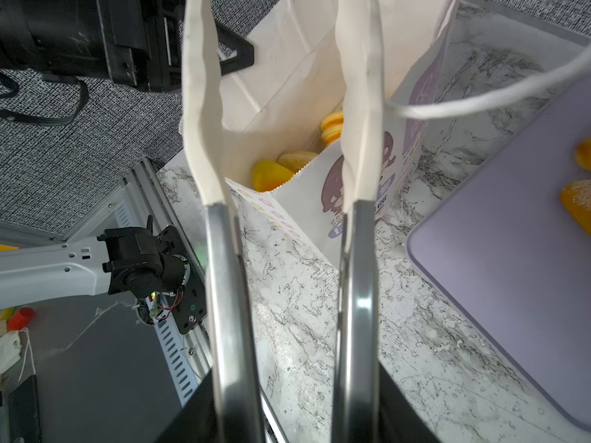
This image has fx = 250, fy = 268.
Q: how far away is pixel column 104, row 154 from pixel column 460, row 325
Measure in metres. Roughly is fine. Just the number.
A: 0.75
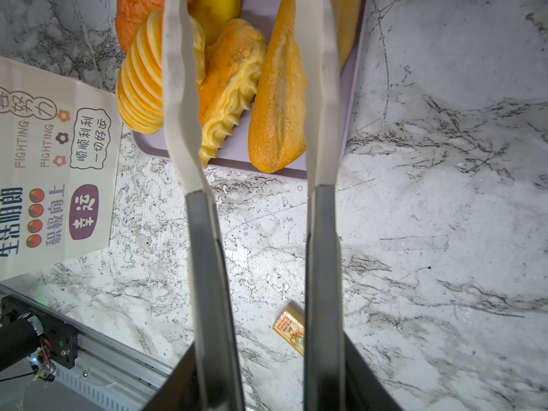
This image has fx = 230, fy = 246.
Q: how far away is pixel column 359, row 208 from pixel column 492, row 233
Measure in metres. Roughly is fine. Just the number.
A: 0.11
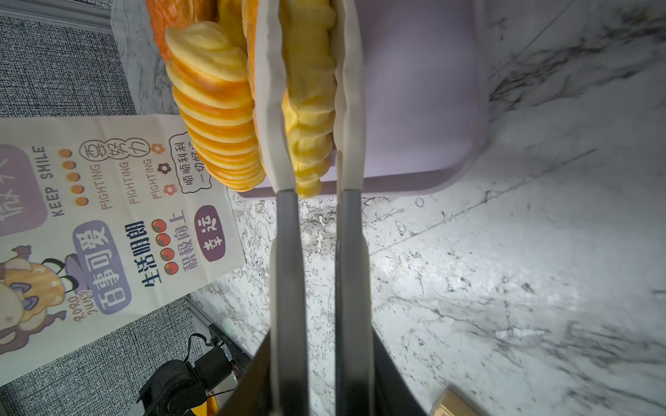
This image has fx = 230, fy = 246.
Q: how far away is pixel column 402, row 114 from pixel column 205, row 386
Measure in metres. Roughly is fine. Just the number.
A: 0.56
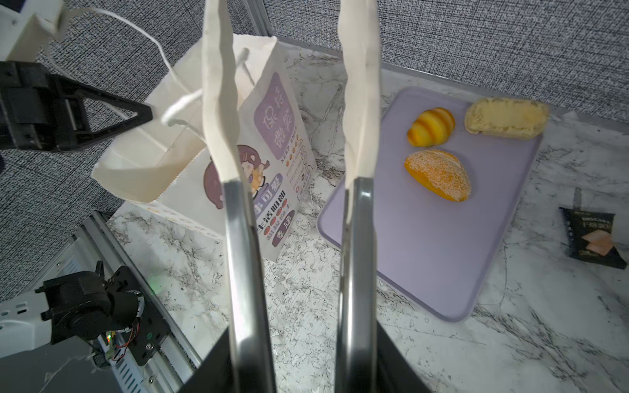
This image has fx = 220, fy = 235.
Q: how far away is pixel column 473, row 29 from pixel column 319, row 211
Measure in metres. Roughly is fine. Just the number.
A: 0.45
